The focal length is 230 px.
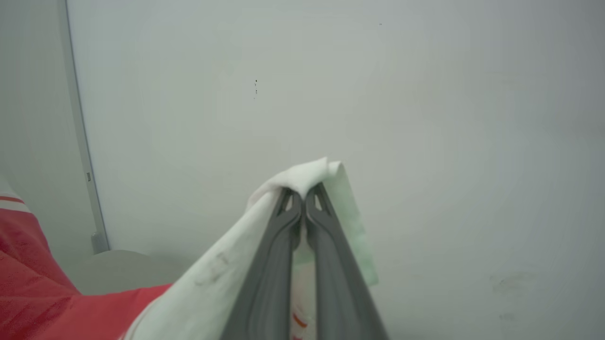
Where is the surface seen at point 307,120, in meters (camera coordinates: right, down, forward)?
(0.016, -0.126, 0.604)

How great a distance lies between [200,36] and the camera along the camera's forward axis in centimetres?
67.4

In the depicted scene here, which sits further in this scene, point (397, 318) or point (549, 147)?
point (397, 318)

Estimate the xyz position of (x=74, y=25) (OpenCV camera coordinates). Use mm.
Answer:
(-898, -567, 859)

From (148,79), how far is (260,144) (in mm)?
475

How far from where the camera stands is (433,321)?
1.868ft

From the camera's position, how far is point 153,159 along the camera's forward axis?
829 mm

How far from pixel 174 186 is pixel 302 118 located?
537 mm

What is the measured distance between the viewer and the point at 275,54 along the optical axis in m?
0.60

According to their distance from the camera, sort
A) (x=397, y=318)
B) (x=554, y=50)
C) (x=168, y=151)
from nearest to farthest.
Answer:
1. (x=554, y=50)
2. (x=397, y=318)
3. (x=168, y=151)

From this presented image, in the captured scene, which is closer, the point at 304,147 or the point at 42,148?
the point at 304,147

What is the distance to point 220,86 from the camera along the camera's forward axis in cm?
67.9

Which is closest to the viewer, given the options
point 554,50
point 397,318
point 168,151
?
point 554,50

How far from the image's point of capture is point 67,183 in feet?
2.92

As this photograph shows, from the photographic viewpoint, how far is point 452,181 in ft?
1.67

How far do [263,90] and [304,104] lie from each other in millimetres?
125

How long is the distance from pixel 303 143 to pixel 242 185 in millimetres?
240

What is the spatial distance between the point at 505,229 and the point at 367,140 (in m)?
0.35

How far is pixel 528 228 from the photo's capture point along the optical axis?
1.540ft

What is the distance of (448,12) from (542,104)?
25.8 cm

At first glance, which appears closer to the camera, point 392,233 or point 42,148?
point 392,233

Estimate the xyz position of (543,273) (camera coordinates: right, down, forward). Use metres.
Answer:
(0.520, 0.226, 0.471)

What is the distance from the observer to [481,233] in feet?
1.65
